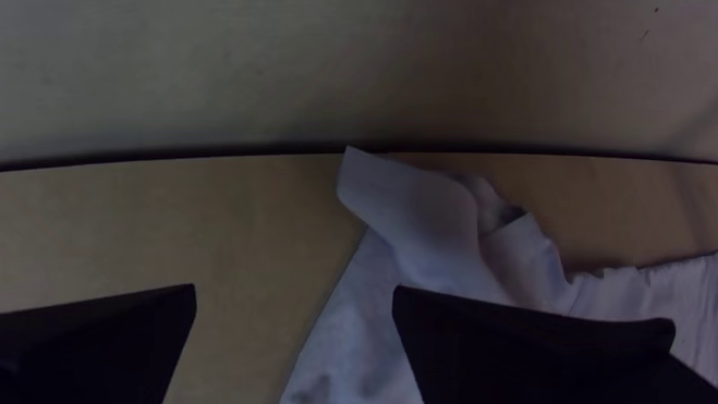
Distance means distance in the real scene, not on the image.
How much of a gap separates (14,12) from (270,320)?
209mm

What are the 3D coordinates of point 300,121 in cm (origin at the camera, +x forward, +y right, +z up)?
(23.6, -3.7, 5.2)

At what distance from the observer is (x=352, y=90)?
21.9cm

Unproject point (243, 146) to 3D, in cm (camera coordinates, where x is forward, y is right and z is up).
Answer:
(24.6, -7.8, 3.8)

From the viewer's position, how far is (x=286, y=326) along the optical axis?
0.185 meters

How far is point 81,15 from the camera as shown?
12.5 centimetres

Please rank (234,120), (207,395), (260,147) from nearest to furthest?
1. (207,395)
2. (234,120)
3. (260,147)

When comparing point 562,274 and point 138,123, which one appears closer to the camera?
point 138,123

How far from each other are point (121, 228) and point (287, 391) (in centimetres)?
12.9

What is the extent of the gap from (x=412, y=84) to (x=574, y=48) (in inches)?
4.66

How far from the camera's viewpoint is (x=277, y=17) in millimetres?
162

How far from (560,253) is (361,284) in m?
0.161

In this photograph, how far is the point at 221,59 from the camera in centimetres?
17.7

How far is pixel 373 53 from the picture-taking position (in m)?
0.195

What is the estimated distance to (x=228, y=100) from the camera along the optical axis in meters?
0.205

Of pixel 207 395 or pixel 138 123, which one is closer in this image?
pixel 207 395

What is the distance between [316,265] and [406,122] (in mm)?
117

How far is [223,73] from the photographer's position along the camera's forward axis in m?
0.186

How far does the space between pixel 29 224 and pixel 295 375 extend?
18.5cm

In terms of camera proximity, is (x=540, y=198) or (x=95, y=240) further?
(x=540, y=198)

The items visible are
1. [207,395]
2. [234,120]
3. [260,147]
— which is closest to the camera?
[207,395]

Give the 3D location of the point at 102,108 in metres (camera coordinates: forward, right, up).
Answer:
(0.183, -0.151, 0.057)

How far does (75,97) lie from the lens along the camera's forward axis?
168 mm
